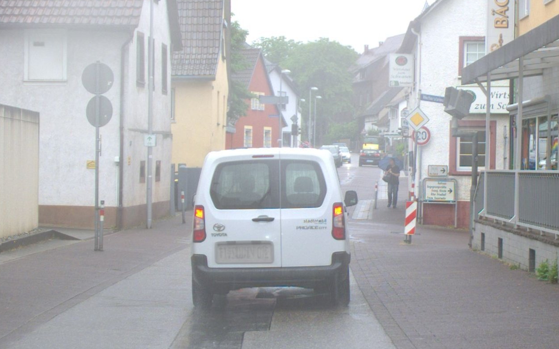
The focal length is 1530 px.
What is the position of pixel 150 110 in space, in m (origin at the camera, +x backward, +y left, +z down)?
(-39.26, 3.31, -1.63)

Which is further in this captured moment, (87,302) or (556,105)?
(556,105)

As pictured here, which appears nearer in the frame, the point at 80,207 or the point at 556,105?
the point at 556,105

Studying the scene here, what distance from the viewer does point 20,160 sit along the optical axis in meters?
28.5

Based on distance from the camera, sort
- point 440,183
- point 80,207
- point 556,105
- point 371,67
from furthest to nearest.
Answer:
point 440,183
point 80,207
point 371,67
point 556,105

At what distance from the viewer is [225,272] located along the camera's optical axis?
16.4 meters

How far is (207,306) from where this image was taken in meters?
16.4

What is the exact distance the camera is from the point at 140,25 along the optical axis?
3751 cm

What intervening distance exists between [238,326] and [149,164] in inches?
905

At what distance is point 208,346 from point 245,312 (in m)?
0.53

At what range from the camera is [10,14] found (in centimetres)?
3816

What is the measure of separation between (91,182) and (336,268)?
2234cm

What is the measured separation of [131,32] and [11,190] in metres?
11.2

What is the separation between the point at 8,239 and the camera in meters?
27.3

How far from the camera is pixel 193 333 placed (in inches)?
646

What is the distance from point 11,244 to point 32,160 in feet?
12.2

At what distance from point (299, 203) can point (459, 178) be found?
2919cm

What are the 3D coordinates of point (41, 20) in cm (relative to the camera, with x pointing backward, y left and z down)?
(-3786, 590, -379)

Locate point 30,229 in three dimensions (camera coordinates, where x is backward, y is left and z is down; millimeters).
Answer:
(-29750, 4853, 1075)

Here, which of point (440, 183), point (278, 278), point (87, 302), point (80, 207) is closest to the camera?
point (278, 278)

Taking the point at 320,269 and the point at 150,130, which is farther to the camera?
the point at 150,130

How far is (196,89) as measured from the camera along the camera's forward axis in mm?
53846

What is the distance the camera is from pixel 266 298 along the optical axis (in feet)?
53.8
